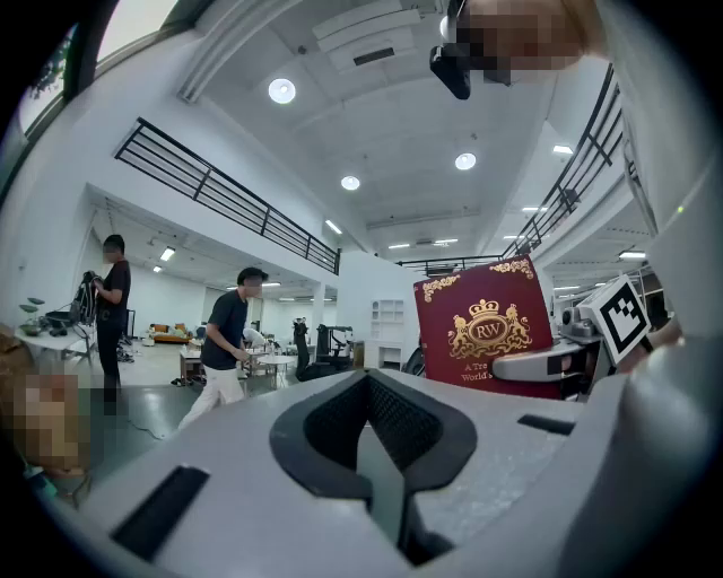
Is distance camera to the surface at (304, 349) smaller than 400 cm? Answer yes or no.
yes
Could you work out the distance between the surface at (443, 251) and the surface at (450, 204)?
roughly 3555 mm
